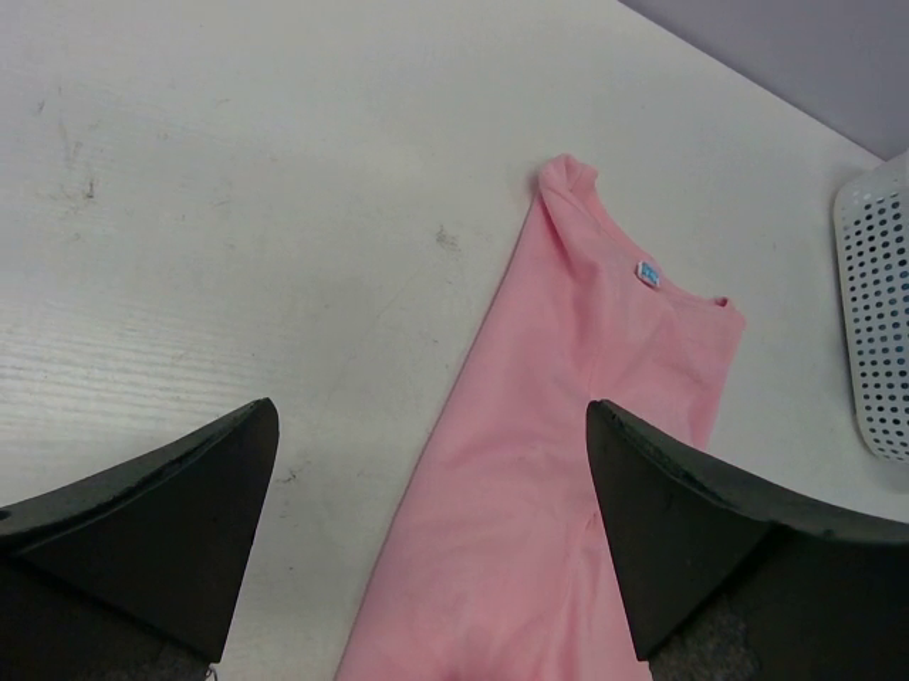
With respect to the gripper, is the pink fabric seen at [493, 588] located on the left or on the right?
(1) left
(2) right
(2)
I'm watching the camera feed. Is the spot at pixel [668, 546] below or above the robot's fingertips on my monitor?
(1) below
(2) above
(1)
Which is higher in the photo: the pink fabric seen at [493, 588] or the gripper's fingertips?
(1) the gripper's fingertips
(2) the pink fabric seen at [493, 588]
(1)
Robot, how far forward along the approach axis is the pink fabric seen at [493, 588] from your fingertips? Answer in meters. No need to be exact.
0.02 metres
